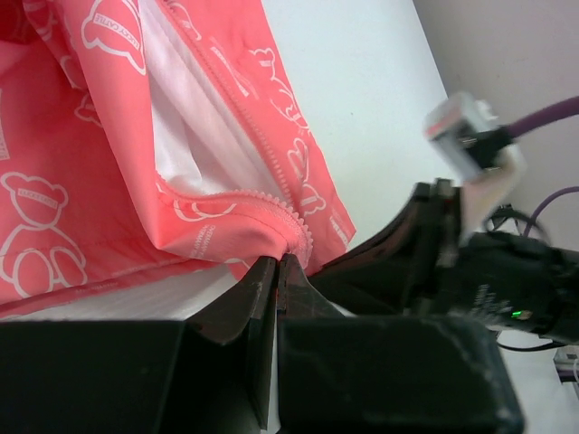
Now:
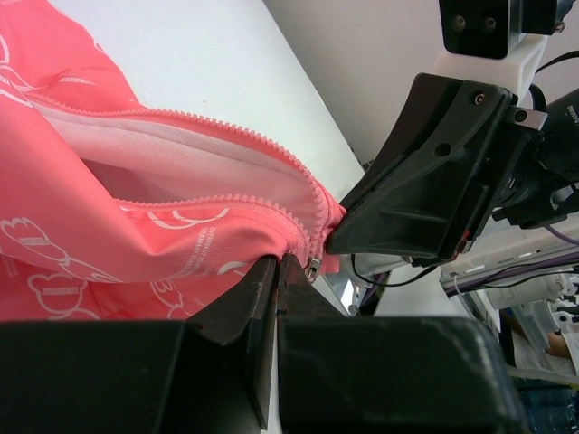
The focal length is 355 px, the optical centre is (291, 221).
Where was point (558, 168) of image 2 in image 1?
moved
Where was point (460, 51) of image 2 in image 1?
moved
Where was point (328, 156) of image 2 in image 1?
hidden
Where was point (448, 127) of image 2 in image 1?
moved
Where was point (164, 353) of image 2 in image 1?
on the gripper
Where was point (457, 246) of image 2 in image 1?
moved
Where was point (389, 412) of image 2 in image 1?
on the gripper
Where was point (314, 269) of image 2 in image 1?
moved
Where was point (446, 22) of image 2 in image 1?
moved
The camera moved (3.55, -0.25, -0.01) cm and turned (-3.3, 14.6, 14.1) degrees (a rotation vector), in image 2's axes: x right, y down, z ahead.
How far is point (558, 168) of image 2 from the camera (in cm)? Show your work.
Match in image 1: it moved, so can't triangulate
Depth by eye ≈ 24.0 cm
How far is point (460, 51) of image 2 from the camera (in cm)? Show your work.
Match in image 1: it moved, so can't triangulate
Depth by eye ≈ 20.7 cm
